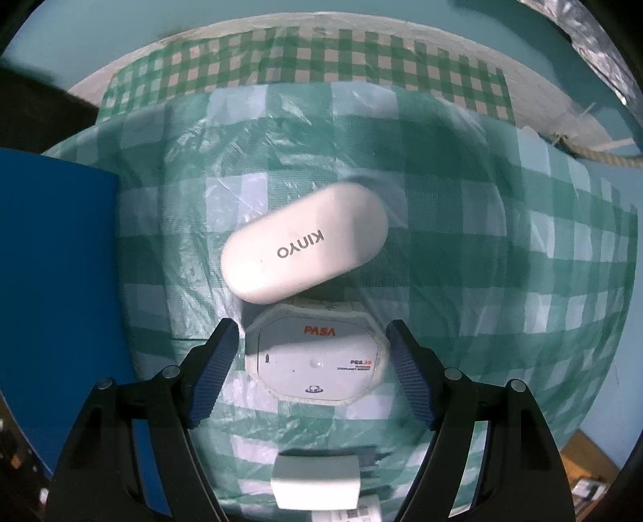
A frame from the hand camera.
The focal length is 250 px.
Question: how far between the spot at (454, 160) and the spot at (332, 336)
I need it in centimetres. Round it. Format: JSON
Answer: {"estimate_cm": 11}

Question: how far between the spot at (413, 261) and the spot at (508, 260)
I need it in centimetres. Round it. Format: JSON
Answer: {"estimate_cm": 7}

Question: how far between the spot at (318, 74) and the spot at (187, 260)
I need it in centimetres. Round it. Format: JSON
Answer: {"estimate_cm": 48}

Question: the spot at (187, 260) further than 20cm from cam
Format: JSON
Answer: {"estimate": false}

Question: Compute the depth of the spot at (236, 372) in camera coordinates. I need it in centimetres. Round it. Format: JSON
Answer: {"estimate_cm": 13}

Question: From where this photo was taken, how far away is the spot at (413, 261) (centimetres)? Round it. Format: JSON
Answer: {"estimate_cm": 12}

